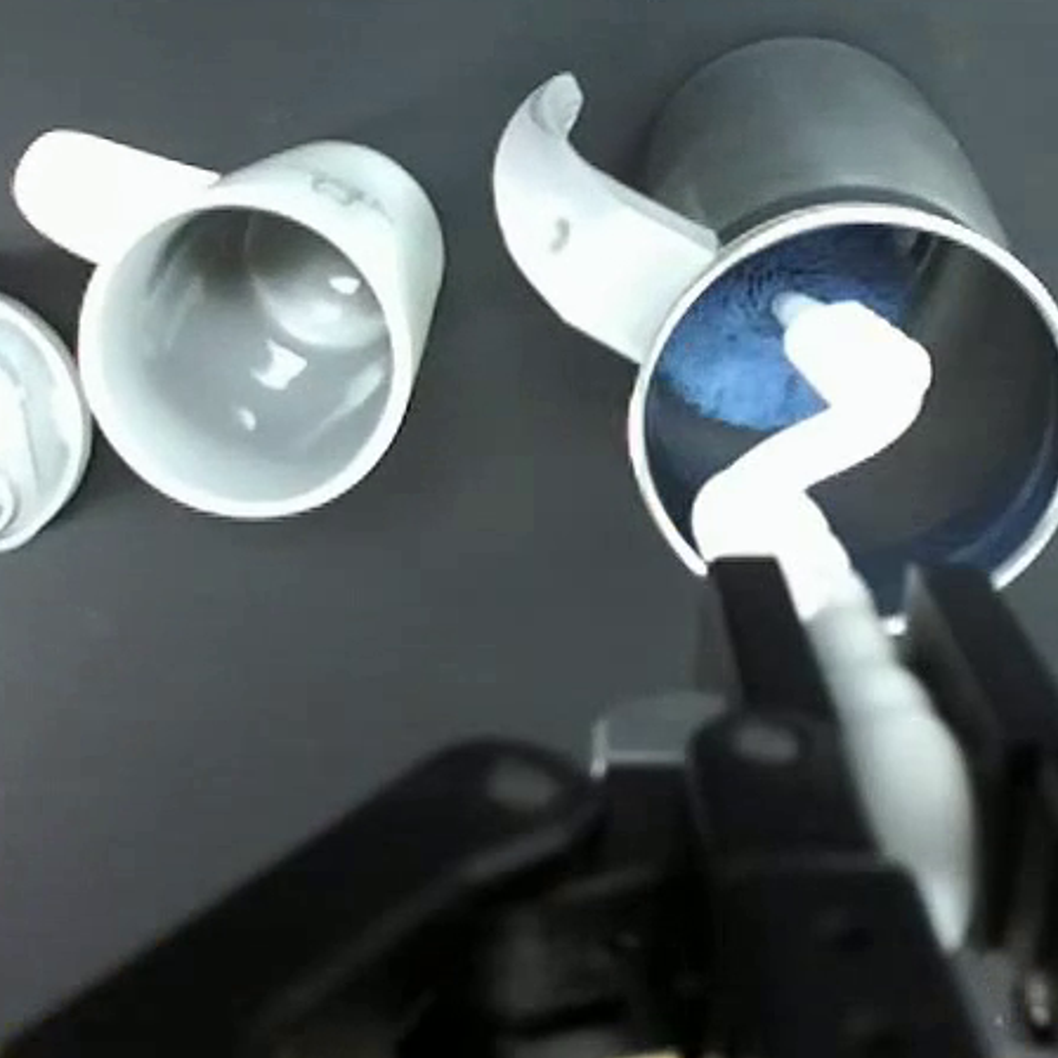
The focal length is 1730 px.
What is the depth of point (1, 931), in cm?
65.9
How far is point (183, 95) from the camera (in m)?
0.544
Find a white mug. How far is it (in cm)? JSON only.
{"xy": [265, 265], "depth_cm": 55.1}
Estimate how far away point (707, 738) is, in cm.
13.1
